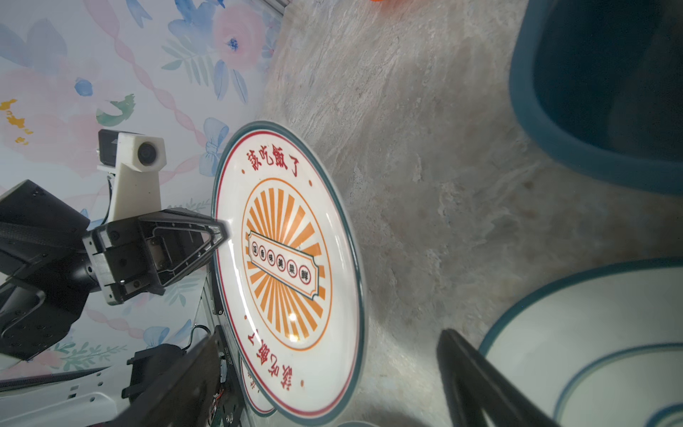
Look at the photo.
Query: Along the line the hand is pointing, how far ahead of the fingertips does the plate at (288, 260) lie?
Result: 2.6 inches
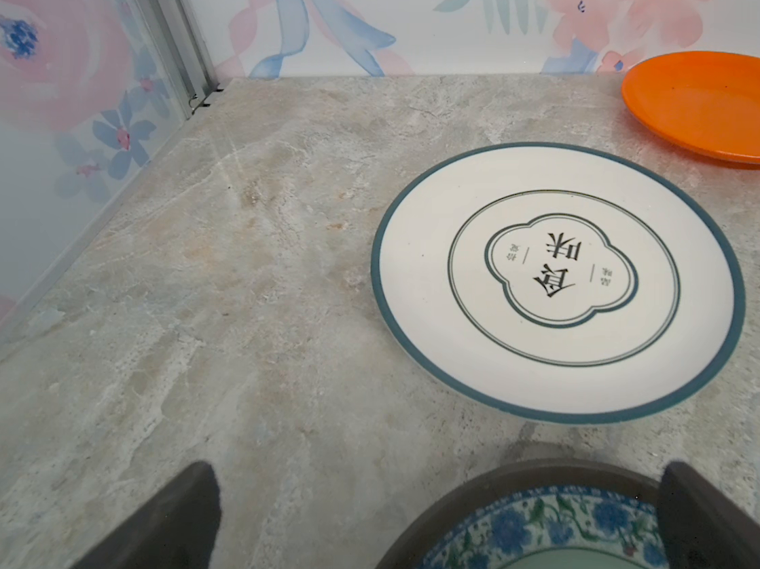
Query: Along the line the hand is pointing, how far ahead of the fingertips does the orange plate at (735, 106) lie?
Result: 11.3 inches
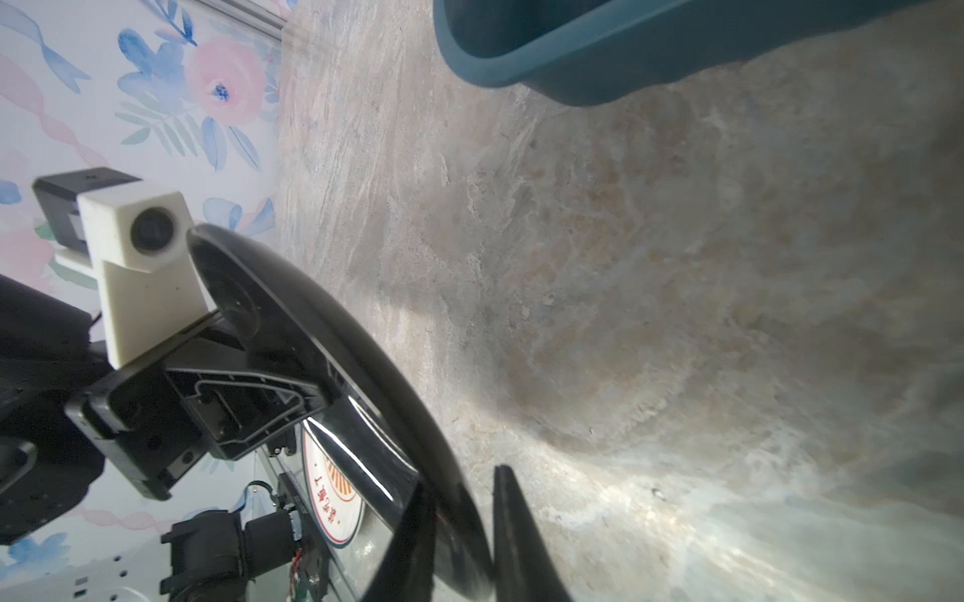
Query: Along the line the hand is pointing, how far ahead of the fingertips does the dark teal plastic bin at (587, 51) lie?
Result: 2.0 inches
